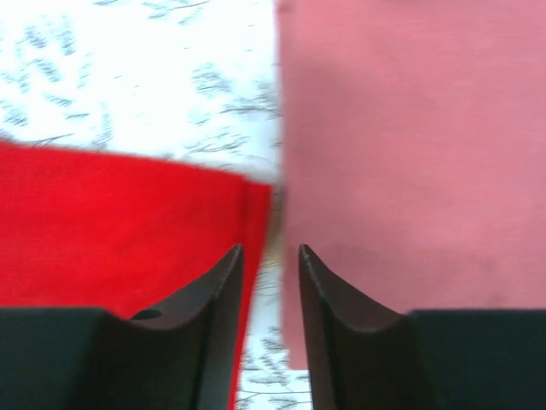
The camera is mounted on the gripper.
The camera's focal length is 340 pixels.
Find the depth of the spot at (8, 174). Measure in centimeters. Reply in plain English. The spot at (8, 174) appears at a camera distance of 18.2 centimeters.
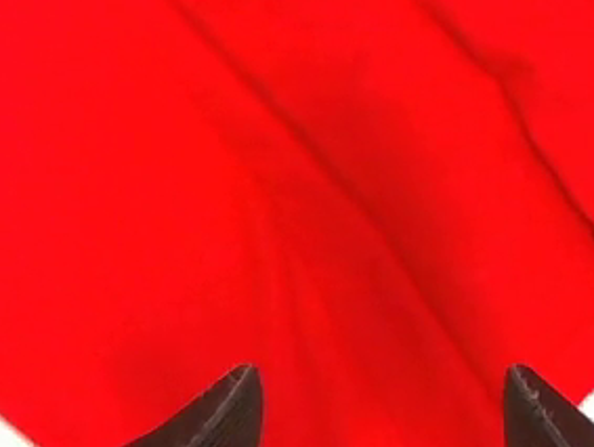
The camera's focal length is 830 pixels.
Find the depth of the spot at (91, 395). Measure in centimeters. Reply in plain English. The spot at (91, 395) appears at a camera distance of 23.3 centimeters.
